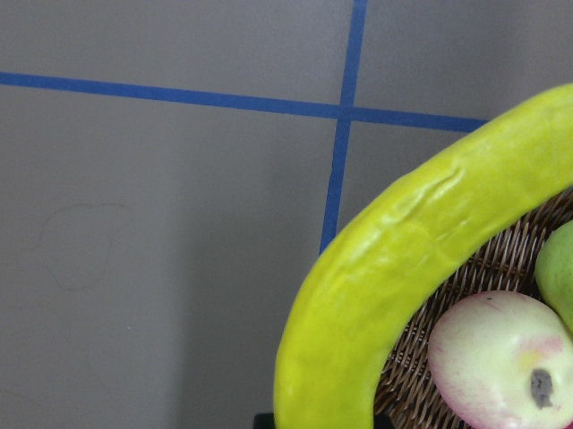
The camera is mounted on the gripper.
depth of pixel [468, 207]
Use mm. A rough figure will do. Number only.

115

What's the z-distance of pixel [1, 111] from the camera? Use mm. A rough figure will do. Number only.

342

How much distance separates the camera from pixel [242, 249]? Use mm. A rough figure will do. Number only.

317

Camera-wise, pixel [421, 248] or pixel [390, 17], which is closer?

pixel [421, 248]

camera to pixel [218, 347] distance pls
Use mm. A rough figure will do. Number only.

320

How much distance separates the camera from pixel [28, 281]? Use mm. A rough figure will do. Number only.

340

